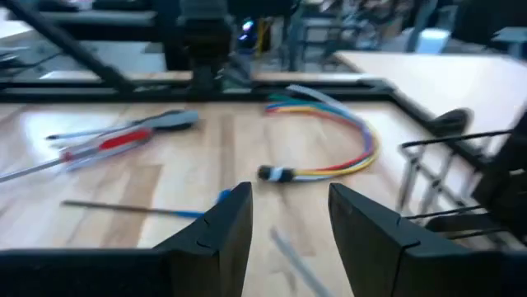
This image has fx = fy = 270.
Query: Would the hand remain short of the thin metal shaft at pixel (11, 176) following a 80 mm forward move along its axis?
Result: Yes
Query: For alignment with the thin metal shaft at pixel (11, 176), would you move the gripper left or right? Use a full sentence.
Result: With respect to the fingers, the thin metal shaft at pixel (11, 176) is located on the left.
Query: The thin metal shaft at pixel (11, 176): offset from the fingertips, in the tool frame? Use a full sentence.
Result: In the gripper's frame, the offset from the fingertips to the thin metal shaft at pixel (11, 176) is 297 mm to the left, 76 mm down and 169 mm forward.
